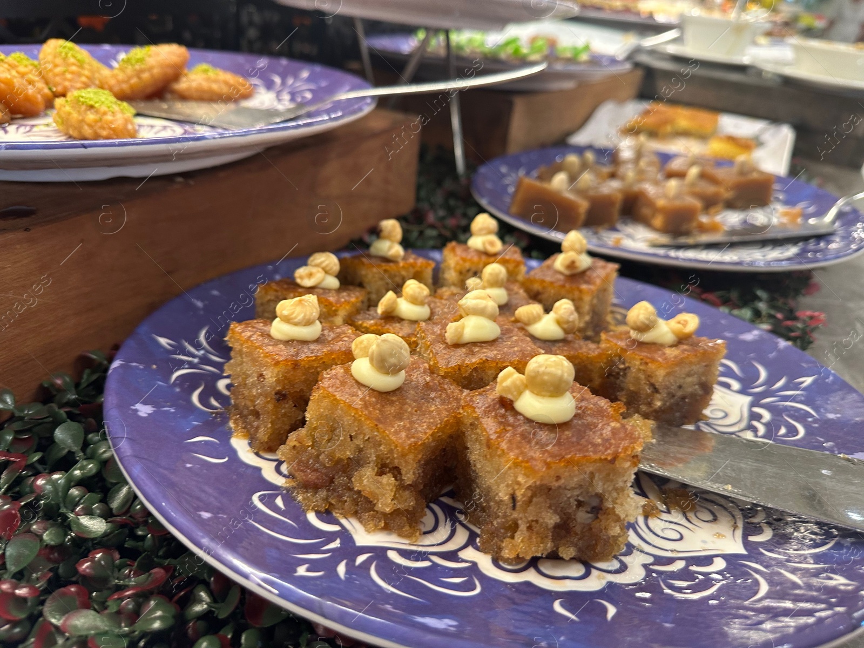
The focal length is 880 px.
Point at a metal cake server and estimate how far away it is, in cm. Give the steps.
Pixel: (274, 116)
Edges: (136, 110), (547, 65)
Size in pixels = sqrt((547 - 136)**2 + (110 - 65)**2) = 413 px
Real size ~ 28.5 cm
Distance = focal length * real size / size in pixels = 880 * 28.5 / 413 = 60.7 cm
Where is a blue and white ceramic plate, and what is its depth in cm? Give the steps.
Pixel: (532, 82)
Edges: (369, 46), (628, 69)
Size in pixels = sqrt((628 - 369)**2 + (69 - 46)**2) = 260 px
Real size ~ 26.3 cm
Distance = focal length * real size / size in pixels = 880 * 26.3 / 260 = 89.0 cm
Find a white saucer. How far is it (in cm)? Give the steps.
Pixel: (702, 54)
Edges: (653, 47), (750, 63)
Size in pixels = sqrt((750 - 653)**2 + (63 - 47)**2) = 98 px
Real size ~ 13.8 cm
Distance = focal length * real size / size in pixels = 880 * 13.8 / 98 = 123.9 cm
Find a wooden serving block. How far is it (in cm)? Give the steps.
Pixel: (513, 115)
Edges: (391, 146), (638, 94)
Size in pixels = sqrt((638 - 391)**2 + (146 - 94)**2) = 252 px
Real size ~ 26.6 cm
Distance = focal length * real size / size in pixels = 880 * 26.6 / 252 = 92.9 cm
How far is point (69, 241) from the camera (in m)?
0.521
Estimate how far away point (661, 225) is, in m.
0.809
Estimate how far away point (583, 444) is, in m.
0.455
